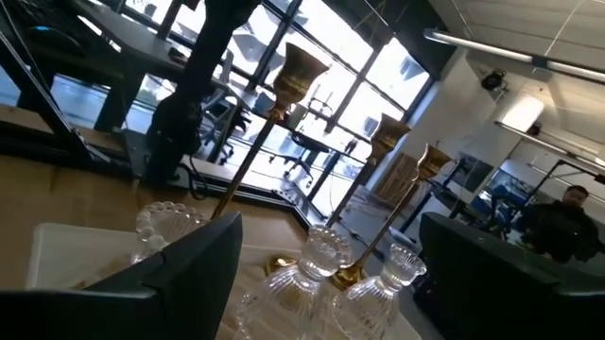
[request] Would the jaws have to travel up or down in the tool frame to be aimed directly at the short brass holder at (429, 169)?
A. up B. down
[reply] B. down
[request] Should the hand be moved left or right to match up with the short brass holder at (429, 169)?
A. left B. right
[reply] B. right
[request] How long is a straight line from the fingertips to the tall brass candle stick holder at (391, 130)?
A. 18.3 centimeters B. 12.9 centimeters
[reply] A. 18.3 centimeters
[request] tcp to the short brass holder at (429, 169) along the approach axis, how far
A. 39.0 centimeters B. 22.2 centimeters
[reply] B. 22.2 centimeters
